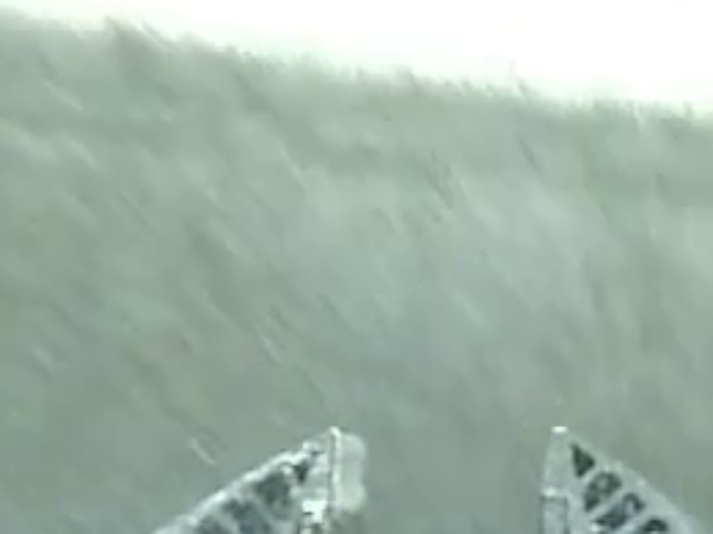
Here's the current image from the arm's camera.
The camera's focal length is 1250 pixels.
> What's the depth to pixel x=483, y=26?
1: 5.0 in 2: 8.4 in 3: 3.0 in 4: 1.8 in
2: 8.4 in
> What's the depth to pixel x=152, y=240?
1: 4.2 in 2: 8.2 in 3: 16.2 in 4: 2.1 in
2: 8.2 in
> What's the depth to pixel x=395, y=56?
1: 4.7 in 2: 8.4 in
2: 8.4 in
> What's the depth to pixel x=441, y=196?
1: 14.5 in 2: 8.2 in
2: 8.2 in
